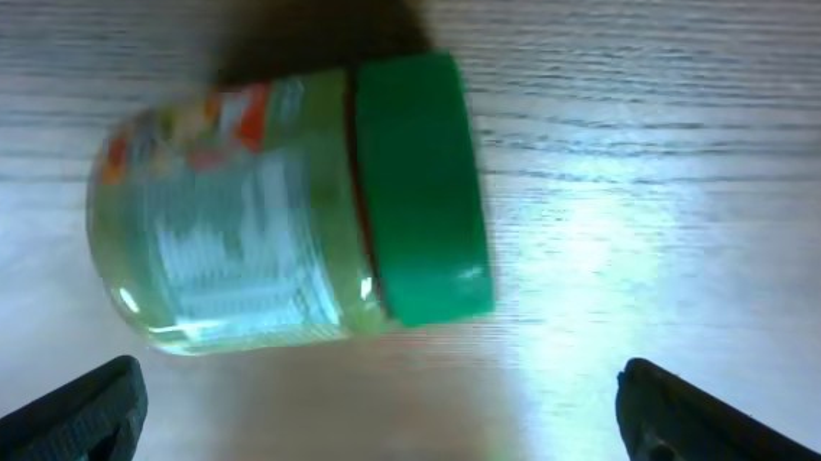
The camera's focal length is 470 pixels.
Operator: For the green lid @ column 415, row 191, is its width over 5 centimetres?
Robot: Nope
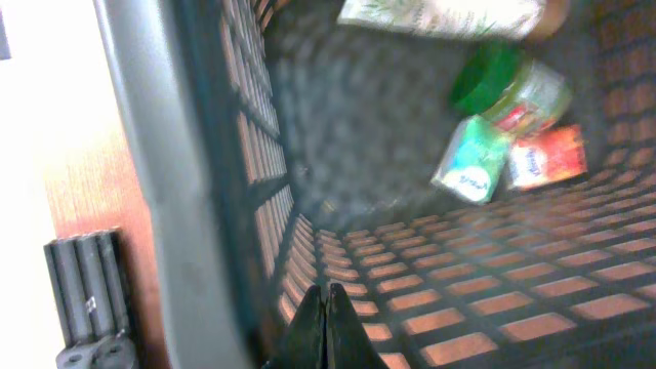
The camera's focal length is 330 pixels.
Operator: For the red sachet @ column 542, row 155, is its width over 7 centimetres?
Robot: Nope
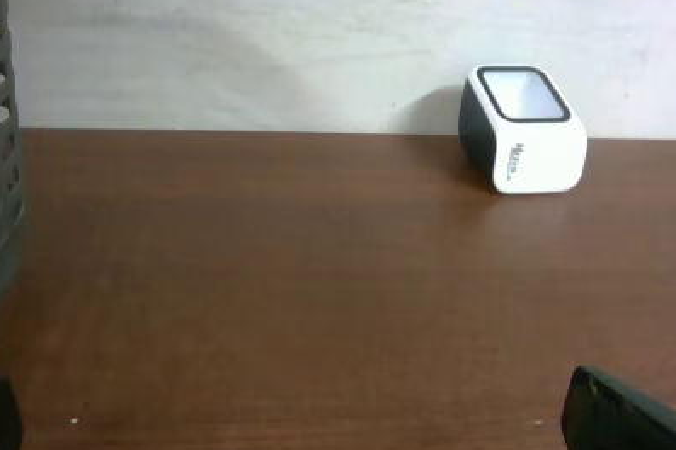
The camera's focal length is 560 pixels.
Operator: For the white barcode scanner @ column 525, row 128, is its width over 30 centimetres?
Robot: Nope
